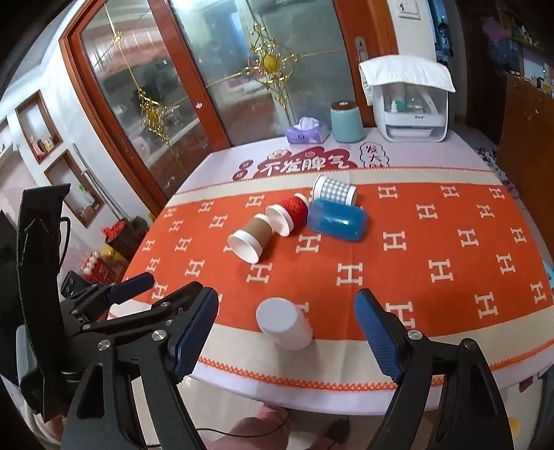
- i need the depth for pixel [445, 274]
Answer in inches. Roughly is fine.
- 12 inches from the camera.
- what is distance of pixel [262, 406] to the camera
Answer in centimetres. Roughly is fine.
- Close to 75 centimetres.
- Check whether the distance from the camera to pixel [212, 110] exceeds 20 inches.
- yes
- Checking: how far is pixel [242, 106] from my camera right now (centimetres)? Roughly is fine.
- I'd say 81 centimetres.
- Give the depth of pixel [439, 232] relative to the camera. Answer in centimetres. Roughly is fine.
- It's 36 centimetres away.
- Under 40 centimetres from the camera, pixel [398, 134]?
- no
